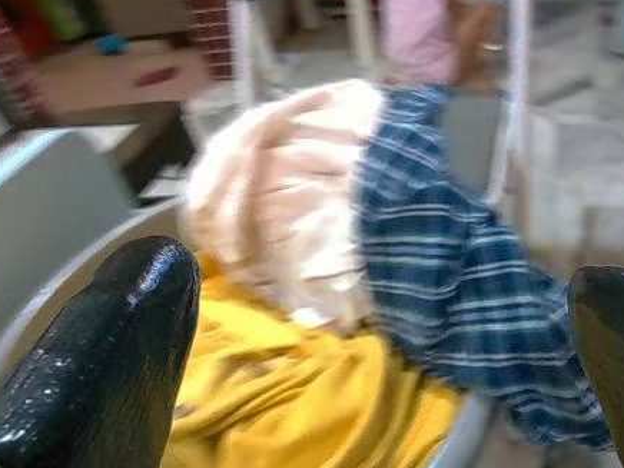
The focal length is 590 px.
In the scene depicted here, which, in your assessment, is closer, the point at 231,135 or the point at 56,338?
the point at 56,338

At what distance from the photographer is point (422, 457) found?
260 mm

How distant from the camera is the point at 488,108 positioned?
0.764m

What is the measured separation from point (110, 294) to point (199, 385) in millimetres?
205

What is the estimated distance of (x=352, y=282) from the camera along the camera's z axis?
319 millimetres

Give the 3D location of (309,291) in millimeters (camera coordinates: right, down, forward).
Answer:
(-1, 34, 343)

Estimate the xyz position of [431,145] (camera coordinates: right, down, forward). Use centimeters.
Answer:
(6.2, -4.6, 29.7)

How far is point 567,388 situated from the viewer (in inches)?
9.67

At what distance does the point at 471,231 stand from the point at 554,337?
0.061 m

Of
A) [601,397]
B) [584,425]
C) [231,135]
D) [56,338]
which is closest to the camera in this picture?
[56,338]

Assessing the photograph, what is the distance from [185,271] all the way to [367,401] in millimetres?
194

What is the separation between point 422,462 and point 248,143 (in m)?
0.229

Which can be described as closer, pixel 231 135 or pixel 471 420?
pixel 471 420

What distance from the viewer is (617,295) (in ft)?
0.276

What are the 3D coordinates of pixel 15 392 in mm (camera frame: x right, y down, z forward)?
(-31, 17, 63)

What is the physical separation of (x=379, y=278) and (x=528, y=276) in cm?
7.7

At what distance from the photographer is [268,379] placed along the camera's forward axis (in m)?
0.274

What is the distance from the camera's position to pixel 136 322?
0.246 ft

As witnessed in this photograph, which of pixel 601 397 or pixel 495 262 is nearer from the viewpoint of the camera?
pixel 601 397

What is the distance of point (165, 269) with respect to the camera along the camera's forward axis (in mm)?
88

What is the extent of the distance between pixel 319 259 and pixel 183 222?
0.173 metres

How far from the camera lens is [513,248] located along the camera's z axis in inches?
10.31

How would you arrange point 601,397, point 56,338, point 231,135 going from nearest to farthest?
point 56,338 < point 601,397 < point 231,135
